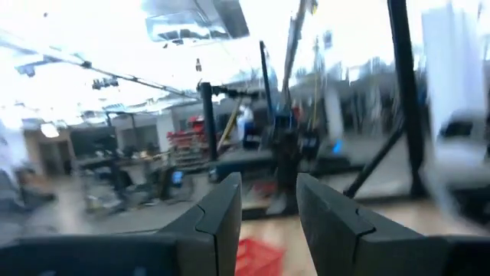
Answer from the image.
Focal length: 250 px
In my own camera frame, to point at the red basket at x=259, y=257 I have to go down.
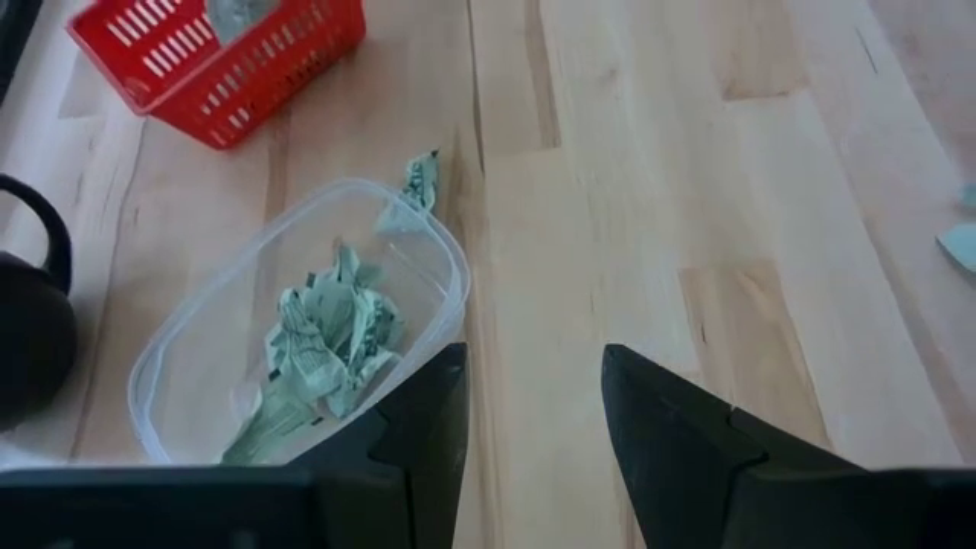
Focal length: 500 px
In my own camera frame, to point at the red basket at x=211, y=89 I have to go up.
